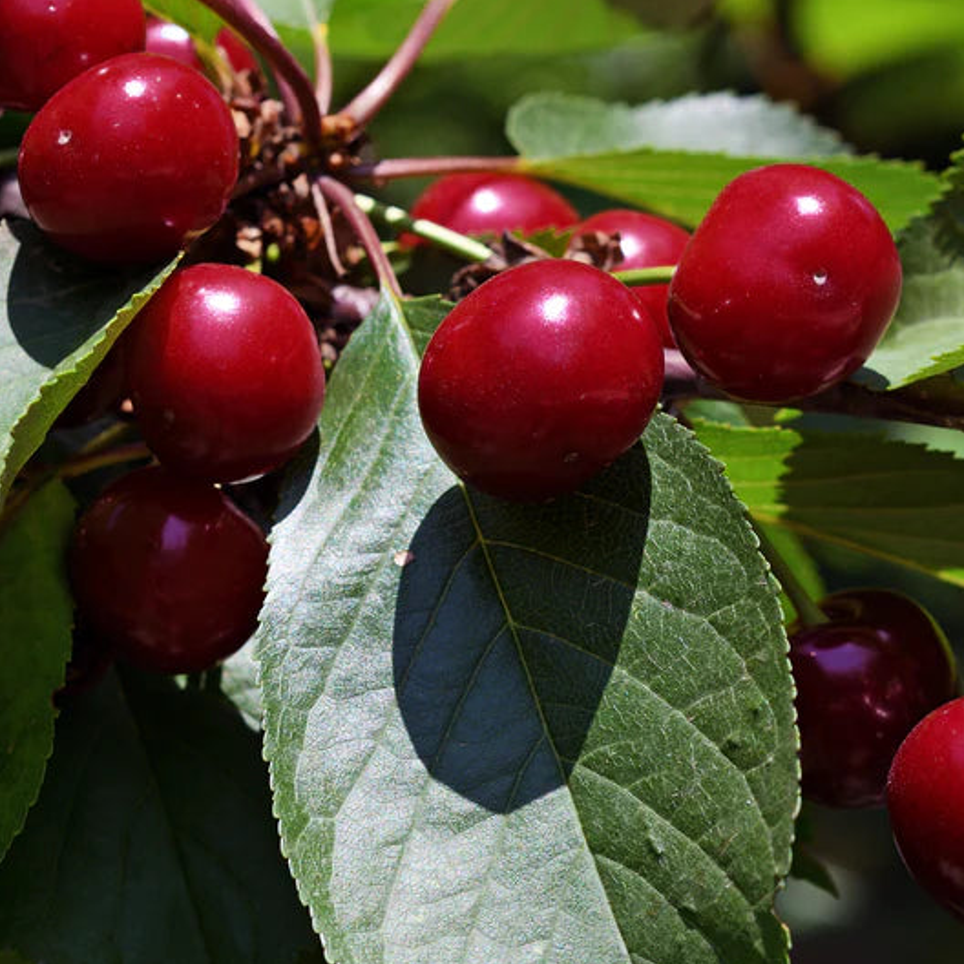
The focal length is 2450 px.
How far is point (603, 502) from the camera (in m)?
0.213
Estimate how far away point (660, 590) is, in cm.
20.8
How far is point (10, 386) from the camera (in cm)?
21.1
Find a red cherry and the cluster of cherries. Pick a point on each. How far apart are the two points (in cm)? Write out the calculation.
Red cherry: pixel (539, 378), depth ≈ 20.2 cm
Cluster of cherries: pixel (103, 207), depth ≈ 21.3 cm
Gap across the image ≈ 4.0 cm
Depth gap = 21.3 − 20.2 = 1.1 cm
Total distance = √(gap across the image² + depth gap²) = √(4.0² + 1.1²) = 4.1 cm
